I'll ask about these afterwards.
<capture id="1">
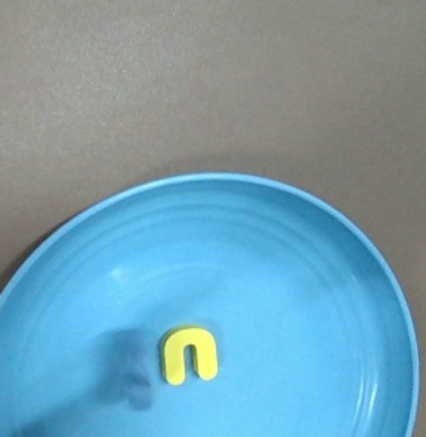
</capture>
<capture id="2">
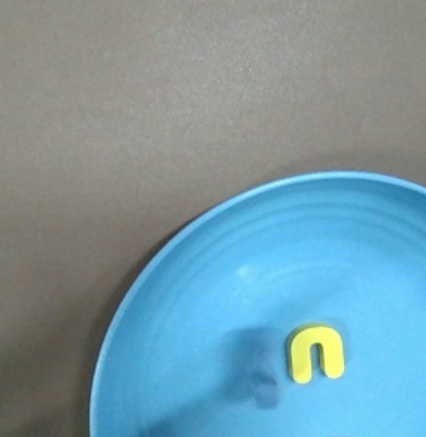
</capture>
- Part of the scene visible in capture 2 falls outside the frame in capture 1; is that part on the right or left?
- Left.
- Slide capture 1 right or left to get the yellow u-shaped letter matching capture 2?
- Right.
